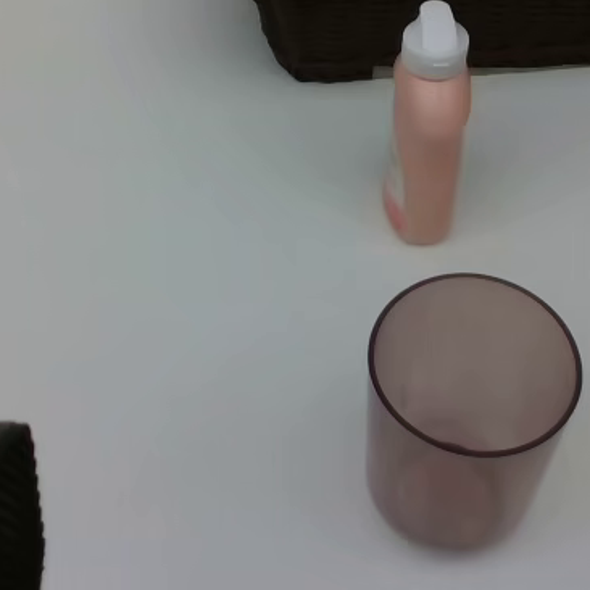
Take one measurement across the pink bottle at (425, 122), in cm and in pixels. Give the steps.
Physical span ≈ 3.1 cm
Endpoints: (394, 120), (465, 126)
Span in the image = sqrt((465 - 394)^2 + (126 - 120)^2) = 71 px
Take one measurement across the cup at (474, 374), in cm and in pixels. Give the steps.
Physical span ≈ 10.2 cm
Endpoints: (471, 547), (477, 276)
Span in the image = sqrt((477 - 471)^2 + (547 - 276)^2) = 271 px
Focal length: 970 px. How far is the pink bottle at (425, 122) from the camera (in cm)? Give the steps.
Depth = focal length * physical span / span in the image = 970 * 3.1 / 71 = 42.4 cm
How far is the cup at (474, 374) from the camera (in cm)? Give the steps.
Depth = focal length * physical span / span in the image = 970 * 10.2 / 271 = 36.5 cm
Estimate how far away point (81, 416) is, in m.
0.411
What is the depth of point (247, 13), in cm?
58.4
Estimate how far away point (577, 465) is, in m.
0.399
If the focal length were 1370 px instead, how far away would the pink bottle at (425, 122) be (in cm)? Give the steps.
Depth = focal length * physical span / span in the image = 1370 * 3.1 / 71 = 59.8 cm
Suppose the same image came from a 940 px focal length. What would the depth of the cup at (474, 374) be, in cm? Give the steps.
Depth = focal length * physical span / span in the image = 940 * 10.2 / 271 = 35.4 cm
